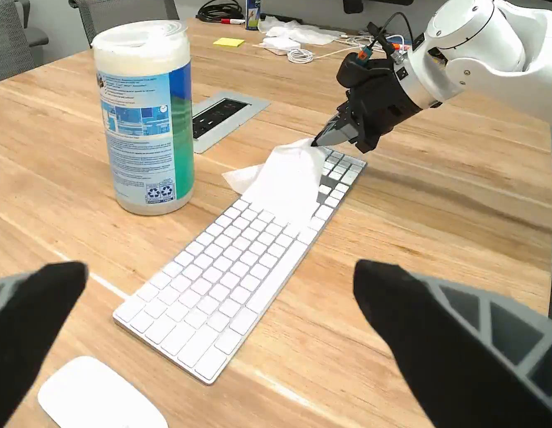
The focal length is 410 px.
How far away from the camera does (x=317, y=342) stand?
37.9cm

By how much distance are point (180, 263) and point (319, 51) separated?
0.890 m

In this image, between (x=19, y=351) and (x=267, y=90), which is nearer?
(x=19, y=351)

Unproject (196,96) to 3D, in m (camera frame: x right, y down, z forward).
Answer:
(-0.159, -0.239, 0.802)

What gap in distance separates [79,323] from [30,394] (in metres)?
0.077

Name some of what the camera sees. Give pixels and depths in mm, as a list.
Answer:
- keyboard (213, 298): 398 mm

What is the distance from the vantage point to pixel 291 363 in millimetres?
359

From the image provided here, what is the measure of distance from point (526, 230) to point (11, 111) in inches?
34.88

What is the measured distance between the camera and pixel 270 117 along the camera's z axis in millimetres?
745

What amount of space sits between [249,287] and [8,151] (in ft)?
1.544

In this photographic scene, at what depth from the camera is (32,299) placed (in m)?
0.081

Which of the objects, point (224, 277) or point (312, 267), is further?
point (312, 267)

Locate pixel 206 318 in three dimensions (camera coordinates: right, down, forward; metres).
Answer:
(-0.062, 0.098, 0.378)

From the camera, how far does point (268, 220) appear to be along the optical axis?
49.7 cm

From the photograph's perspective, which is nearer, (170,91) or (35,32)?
(170,91)

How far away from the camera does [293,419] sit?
12.67 inches

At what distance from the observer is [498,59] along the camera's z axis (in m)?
0.413

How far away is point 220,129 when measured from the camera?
69.2cm
